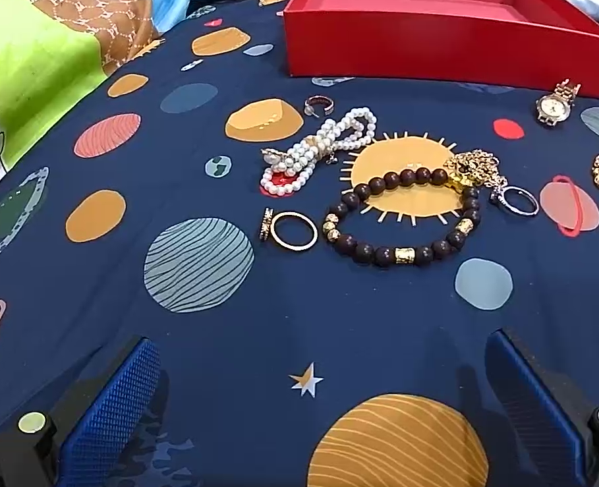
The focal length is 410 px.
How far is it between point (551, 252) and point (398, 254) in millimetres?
71

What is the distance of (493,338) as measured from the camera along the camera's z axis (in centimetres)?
10.5

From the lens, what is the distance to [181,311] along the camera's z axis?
0.150 meters

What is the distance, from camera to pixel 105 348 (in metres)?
0.139

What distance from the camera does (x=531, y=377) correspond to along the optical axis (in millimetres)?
83

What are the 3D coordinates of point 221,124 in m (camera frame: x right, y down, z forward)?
(-0.047, -0.071, 0.233)

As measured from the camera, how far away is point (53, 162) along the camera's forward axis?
229 mm

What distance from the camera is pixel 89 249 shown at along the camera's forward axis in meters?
0.174

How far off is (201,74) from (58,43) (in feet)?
0.445

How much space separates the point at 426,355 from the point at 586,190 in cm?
13.3

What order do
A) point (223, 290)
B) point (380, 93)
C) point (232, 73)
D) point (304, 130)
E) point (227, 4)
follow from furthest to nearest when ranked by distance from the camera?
point (227, 4), point (232, 73), point (380, 93), point (304, 130), point (223, 290)

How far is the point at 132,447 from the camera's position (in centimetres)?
11.4

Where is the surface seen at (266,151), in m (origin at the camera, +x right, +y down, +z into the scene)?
(-0.016, -0.044, 0.190)

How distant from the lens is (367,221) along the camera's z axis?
17.3 cm

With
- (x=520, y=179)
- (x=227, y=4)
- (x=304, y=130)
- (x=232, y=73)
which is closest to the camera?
(x=520, y=179)

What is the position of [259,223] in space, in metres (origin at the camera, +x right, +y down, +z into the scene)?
(-0.017, -0.009, 0.178)

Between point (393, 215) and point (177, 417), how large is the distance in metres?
0.120

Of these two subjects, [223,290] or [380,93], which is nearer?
[223,290]

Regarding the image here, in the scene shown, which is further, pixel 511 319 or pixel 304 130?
pixel 304 130

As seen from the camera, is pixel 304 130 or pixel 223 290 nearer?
pixel 223 290

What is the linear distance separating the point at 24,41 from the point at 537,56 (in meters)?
0.383

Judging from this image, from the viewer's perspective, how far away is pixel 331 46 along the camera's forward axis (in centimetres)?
24.1

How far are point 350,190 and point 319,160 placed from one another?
0.027 meters
